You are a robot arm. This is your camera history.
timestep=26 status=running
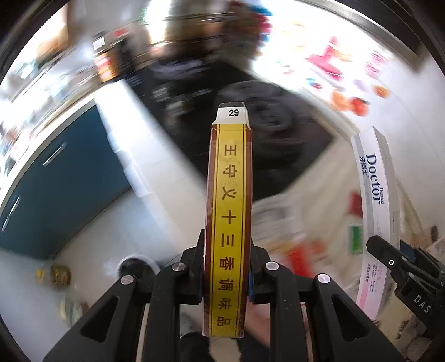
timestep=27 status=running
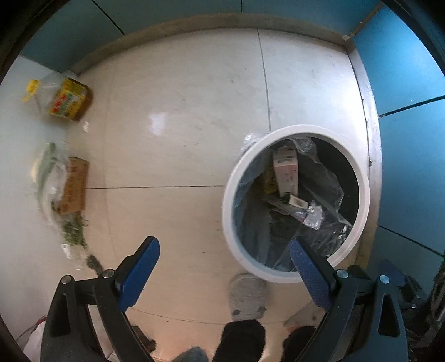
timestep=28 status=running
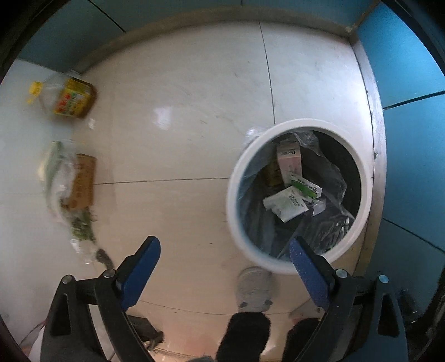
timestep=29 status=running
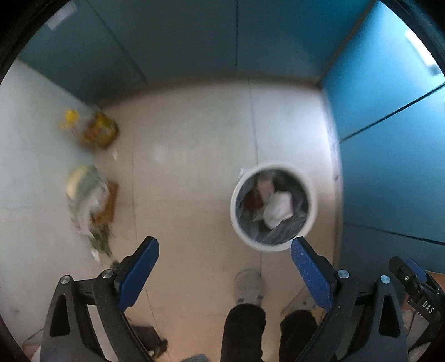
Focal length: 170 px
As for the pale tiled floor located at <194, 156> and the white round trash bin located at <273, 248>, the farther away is the pale tiled floor.
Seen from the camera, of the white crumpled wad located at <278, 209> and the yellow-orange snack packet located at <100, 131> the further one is the yellow-orange snack packet.
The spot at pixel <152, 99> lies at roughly 30.1 inches from the camera.
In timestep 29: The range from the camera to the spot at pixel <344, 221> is 22.0 inches.
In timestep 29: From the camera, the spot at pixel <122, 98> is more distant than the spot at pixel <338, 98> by 10.2 inches.
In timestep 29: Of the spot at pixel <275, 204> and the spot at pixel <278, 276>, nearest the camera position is the spot at pixel <275, 204>.
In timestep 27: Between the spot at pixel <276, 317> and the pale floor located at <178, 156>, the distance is 14.6 inches.
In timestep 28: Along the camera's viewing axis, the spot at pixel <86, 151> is 11.4 inches out.
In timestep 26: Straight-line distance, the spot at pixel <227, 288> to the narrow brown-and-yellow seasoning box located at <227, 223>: 1.3 inches.
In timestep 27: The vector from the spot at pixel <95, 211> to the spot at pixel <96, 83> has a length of 11.4 inches.
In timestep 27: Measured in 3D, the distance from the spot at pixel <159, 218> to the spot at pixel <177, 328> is 11.5 inches.
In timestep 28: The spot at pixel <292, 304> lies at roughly 11.1 inches from the camera.
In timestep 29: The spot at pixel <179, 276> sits 28.5 inches from the camera.
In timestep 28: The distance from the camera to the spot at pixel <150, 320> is 13.8 inches.
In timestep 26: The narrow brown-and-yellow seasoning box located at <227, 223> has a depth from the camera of 3.1 inches.
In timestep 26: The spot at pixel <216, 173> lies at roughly 3.3 inches from the camera.
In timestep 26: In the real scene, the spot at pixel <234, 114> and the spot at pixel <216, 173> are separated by 1.5 inches, point to point.
